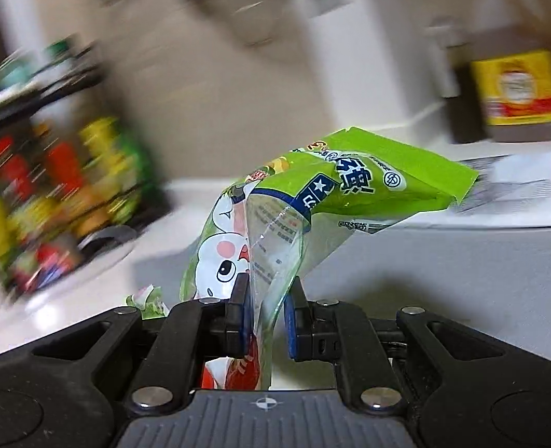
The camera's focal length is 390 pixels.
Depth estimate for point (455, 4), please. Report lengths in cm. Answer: 53.0 cm
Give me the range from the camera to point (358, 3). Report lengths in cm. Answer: 52.4 cm
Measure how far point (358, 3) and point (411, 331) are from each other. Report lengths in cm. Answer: 58.2 cm
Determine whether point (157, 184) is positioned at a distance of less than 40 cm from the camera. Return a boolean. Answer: False
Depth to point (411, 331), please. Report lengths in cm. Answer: 8.0 cm
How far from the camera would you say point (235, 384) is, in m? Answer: 0.117 m
